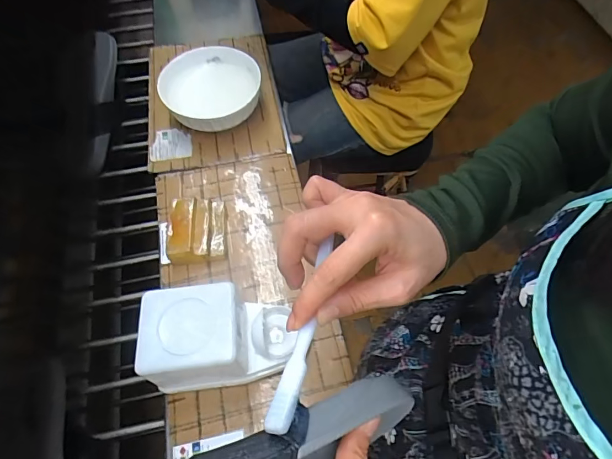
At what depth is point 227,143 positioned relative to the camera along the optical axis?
74.2 cm

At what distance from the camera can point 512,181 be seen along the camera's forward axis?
0.316m

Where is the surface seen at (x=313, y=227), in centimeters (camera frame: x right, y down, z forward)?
(0.5, -0.1, 24.2)

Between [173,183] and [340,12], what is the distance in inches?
15.60

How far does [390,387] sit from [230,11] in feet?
3.684

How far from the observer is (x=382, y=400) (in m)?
0.237

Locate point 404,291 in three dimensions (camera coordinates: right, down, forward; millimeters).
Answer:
(60, 37, 247)

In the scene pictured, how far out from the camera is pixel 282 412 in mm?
210

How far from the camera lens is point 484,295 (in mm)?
367

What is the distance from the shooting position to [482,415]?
280mm

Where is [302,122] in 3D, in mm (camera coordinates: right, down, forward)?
(-8, -231, 884)

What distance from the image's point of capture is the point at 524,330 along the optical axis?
0.648ft

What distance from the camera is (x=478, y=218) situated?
0.920 ft

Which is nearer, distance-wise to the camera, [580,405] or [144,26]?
[580,405]

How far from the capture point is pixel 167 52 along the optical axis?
91.2cm

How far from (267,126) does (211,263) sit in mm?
296

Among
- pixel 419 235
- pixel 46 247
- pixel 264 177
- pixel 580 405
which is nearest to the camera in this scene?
pixel 580 405

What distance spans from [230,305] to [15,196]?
0.747 metres

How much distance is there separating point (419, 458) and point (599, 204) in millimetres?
250

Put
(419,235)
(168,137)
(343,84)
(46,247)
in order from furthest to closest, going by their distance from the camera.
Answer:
(46,247) → (343,84) → (168,137) → (419,235)

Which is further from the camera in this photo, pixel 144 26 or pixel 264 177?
pixel 144 26

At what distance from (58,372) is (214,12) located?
98.2 centimetres

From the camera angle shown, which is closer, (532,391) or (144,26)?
(532,391)
